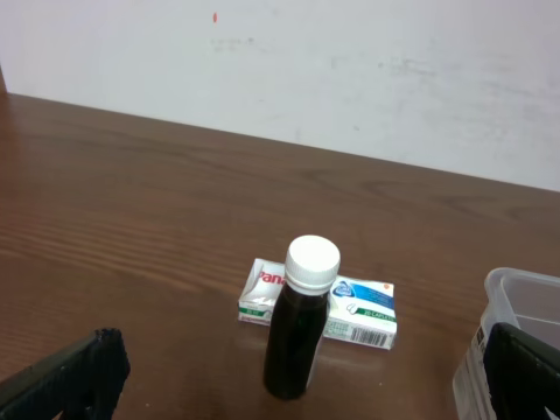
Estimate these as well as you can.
Depth to the white cap located at (313, 261), please.
A. 205 mm
B. 432 mm
C. 97 mm
D. 911 mm
Answer: A
Please estimate how far the flat white-and-green cardboard carton located at (358, 315) lies from the white cap located at (313, 261).
A. 488 mm
B. 100 mm
C. 169 mm
D. 288 mm
Answer: B
Is the gap between the camera and pixel (186, 260) smaller than 280 mm?
A. No
B. Yes
Answer: A
Give an estimate of the distance between pixel (435, 323) and pixel (186, 260).
A. 232 mm
B. 162 mm
Answer: A
distance camera pixel (464, 298)
A. 90 mm
B. 355 mm
C. 178 mm
D. 45 mm
Answer: B
Ranking pixel (299, 67) and the flat white-and-green cardboard carton located at (358, 315) by distance from the camera, which comes out farther?
A. the flat white-and-green cardboard carton located at (358, 315)
B. pixel (299, 67)
Answer: B
Camera-wise, pixel (361, 270) or pixel (33, 357), which is closer?
A. pixel (33, 357)
B. pixel (361, 270)
Answer: A
